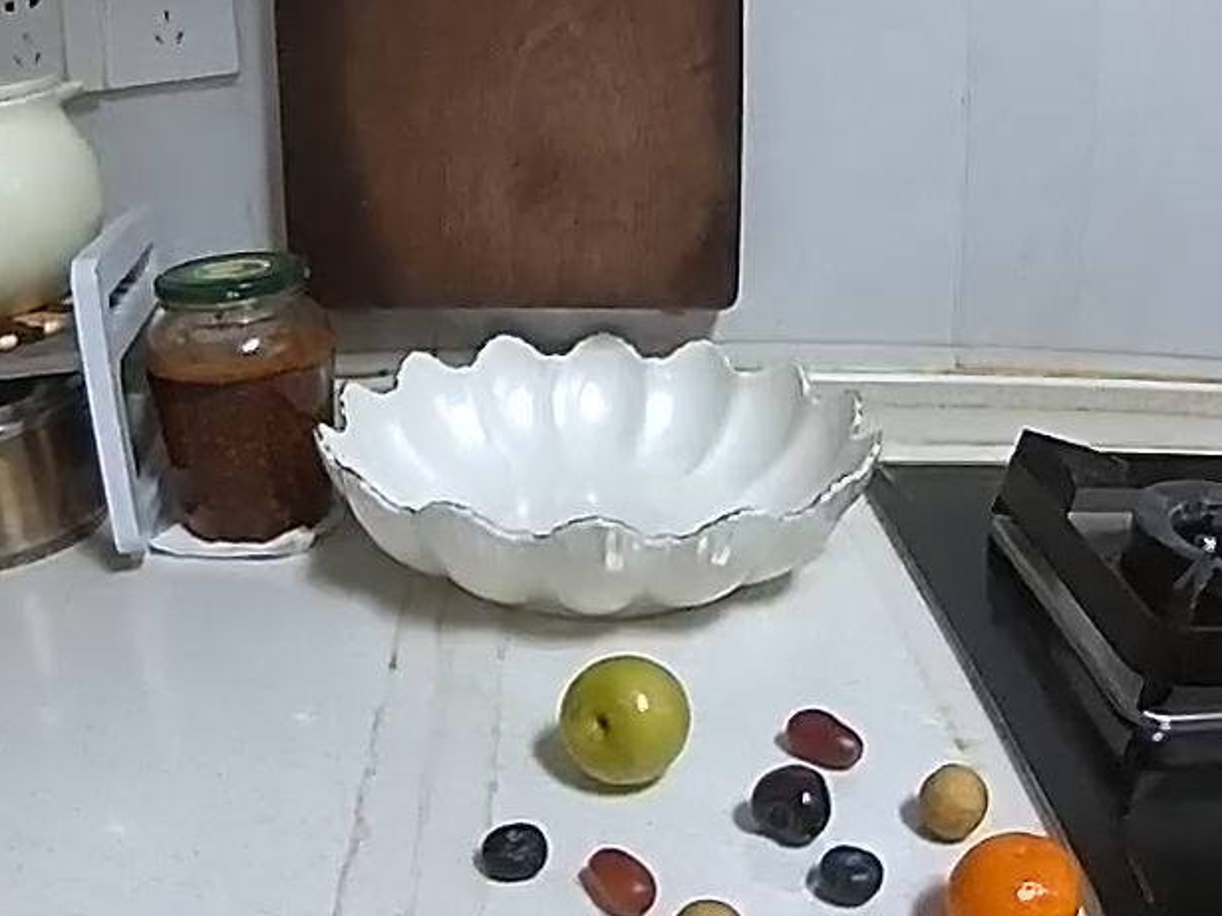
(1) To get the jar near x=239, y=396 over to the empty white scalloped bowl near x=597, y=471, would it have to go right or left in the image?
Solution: right
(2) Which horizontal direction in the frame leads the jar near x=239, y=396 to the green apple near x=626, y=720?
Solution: right
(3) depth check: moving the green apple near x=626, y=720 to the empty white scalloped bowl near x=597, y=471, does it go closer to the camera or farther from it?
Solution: farther
